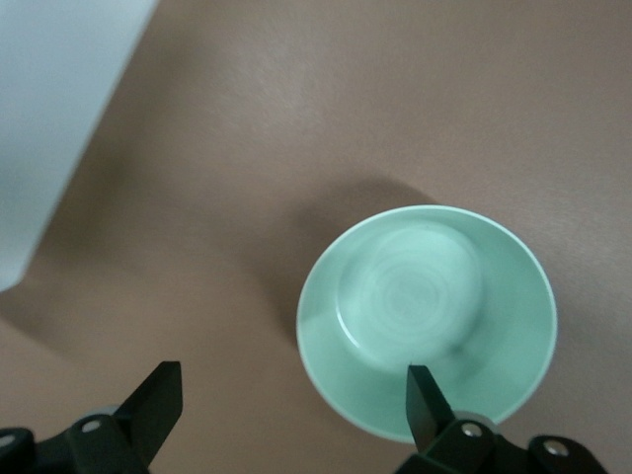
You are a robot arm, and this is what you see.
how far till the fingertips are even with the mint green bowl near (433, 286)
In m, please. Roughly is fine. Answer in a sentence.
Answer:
Counting only the direction the gripper points, the mint green bowl near (433, 286) is ahead of the jaw tips by 0.06 m.
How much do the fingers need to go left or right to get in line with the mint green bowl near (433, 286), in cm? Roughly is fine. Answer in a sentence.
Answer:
To line the gripper up with the mint green bowl near (433, 286), it needs to move 8 cm to the right.
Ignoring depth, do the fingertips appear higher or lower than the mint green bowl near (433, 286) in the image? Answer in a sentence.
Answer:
In the image, the fingertips appear lower than the mint green bowl near (433, 286).
